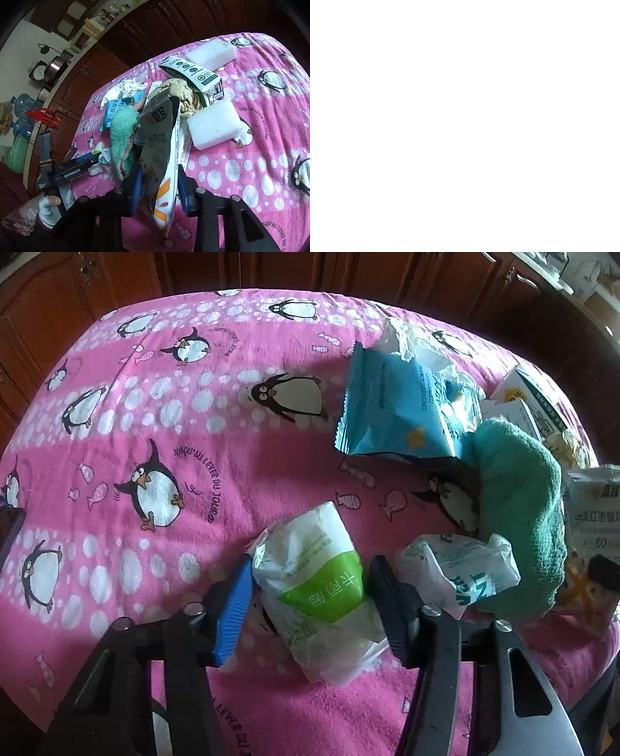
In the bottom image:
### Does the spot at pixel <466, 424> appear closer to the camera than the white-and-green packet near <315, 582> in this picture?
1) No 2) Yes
1)

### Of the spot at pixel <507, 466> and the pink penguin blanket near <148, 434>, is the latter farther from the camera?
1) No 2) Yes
2)

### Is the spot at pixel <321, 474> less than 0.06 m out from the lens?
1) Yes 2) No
2)

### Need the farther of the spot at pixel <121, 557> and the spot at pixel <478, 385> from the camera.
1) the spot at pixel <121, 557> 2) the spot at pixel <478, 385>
2)

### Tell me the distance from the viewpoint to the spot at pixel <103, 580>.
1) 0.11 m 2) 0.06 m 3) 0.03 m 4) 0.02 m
1)

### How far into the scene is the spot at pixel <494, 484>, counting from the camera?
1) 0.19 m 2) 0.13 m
2)

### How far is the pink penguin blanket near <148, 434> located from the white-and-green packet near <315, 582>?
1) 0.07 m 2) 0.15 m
2)

